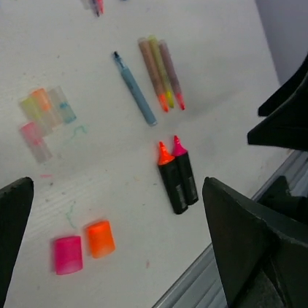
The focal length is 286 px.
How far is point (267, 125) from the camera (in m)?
0.298
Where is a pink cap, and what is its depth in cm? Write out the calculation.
Pixel: (68, 254)
Edge pixels: (66, 236), (69, 273)
Apparent size = sqrt((69 - 66)^2 + (273 - 236)^2) = 37 px
True size ≈ 3.3 cm
Depth = focal length * true size / apparent size = 286 * 3.3 / 37 = 25.5 cm
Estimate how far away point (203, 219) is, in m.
0.422
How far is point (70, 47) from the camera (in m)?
0.313
